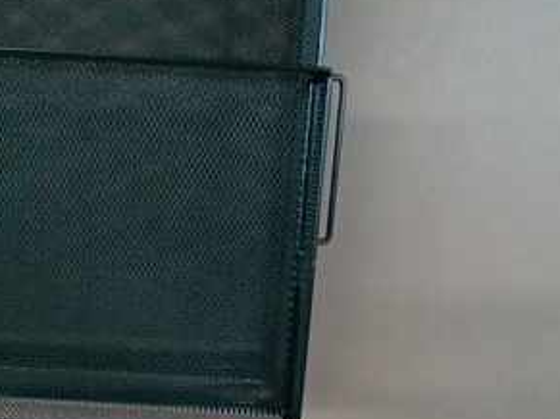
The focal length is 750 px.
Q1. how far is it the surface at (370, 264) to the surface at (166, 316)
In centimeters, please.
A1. 15.5

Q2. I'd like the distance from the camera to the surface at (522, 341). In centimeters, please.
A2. 58.1

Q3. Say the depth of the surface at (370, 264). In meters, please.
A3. 0.561

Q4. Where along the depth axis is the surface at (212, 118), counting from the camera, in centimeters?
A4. 43.1

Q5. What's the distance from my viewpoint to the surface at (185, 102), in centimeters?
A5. 41.9

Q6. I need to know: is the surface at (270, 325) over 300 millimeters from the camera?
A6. yes

